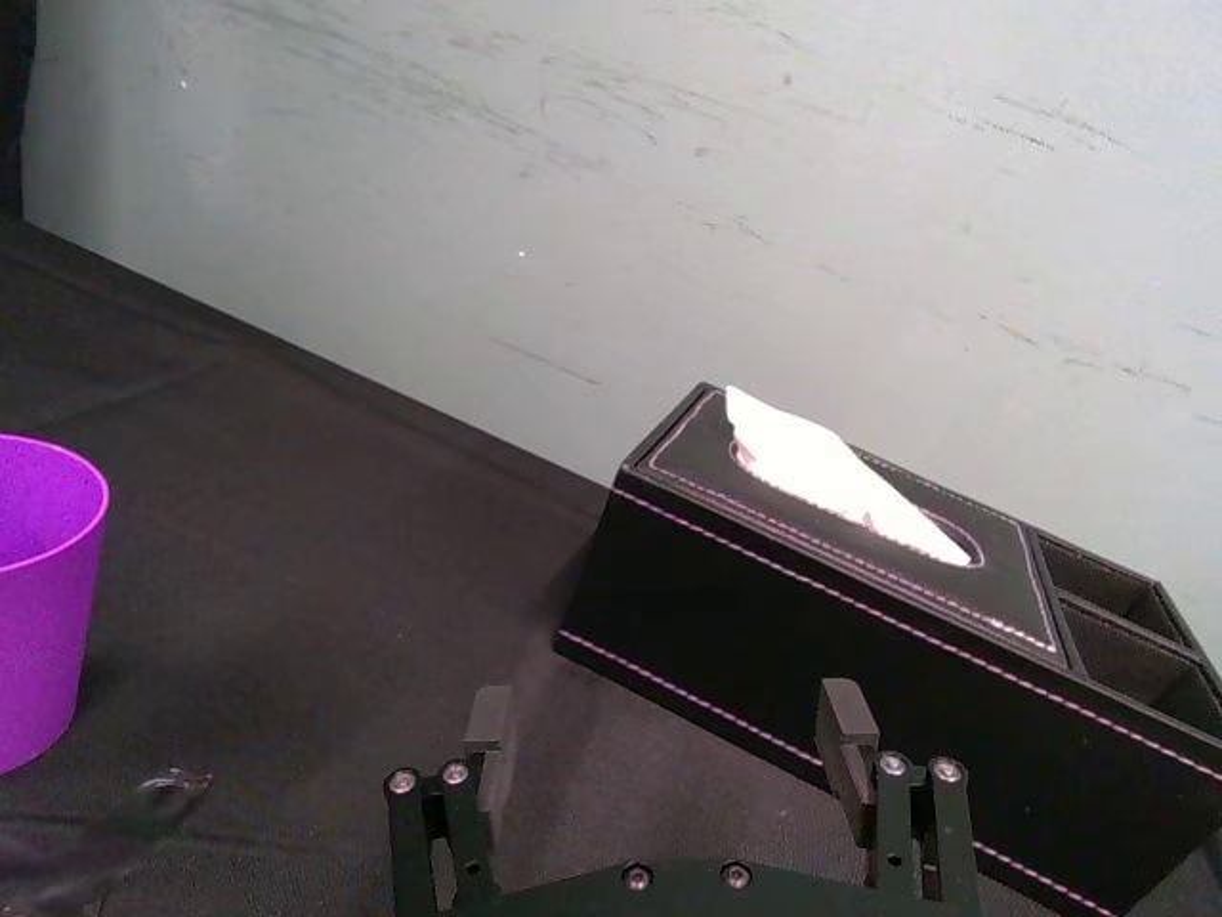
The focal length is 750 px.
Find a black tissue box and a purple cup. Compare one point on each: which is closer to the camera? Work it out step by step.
Black tissue box: pixel (858, 575), depth ≈ 26.6 cm
Purple cup: pixel (35, 593), depth ≈ 17.9 cm
Comparison: 17.9 < 26.6
Closer: purple cup
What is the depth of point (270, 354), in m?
0.47
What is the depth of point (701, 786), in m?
0.28
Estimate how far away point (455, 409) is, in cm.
77.6
